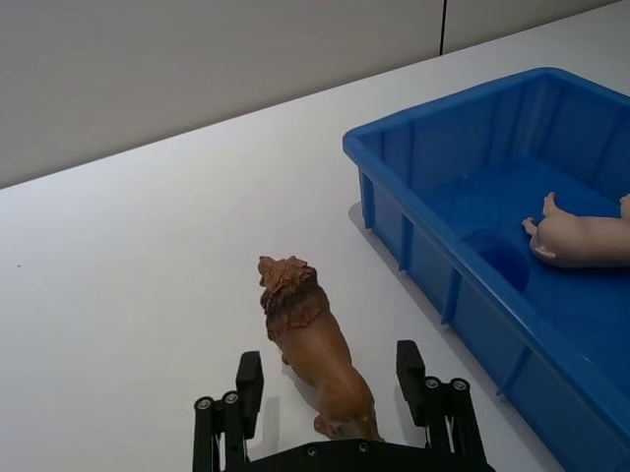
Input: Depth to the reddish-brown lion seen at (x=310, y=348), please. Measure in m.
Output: 0.167 metres
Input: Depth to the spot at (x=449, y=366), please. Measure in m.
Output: 0.208 metres
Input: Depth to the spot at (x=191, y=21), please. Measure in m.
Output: 0.379 metres
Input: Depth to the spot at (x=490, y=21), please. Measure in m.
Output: 0.512 metres
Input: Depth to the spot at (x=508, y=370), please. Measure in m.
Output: 0.177 metres
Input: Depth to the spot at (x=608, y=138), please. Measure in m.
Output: 0.258 metres
